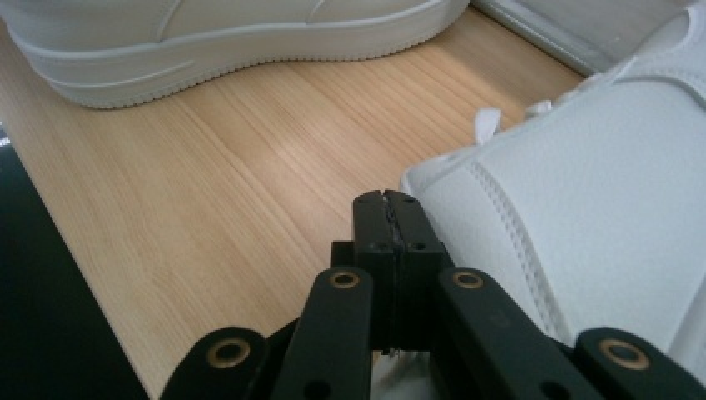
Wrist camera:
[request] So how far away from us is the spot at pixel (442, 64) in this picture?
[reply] 24.4 centimeters
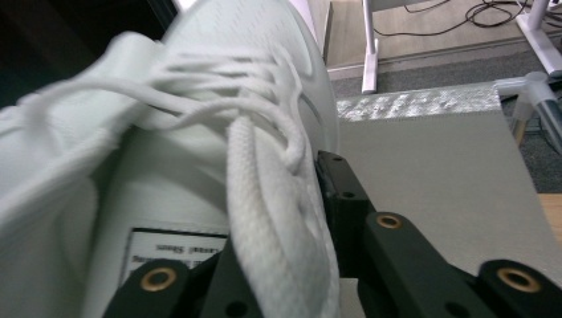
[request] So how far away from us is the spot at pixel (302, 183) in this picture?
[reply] 7.6 centimeters
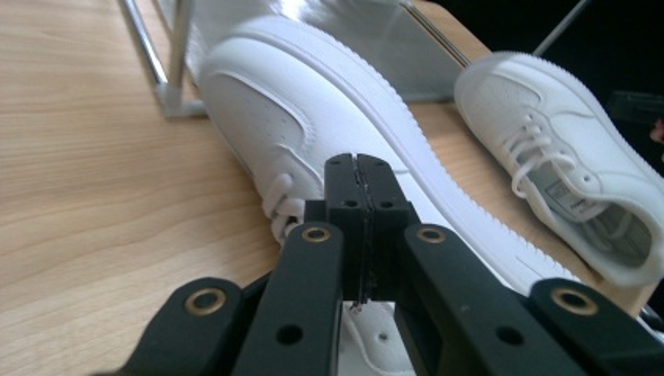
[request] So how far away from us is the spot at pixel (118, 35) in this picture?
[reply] 27.4 centimeters
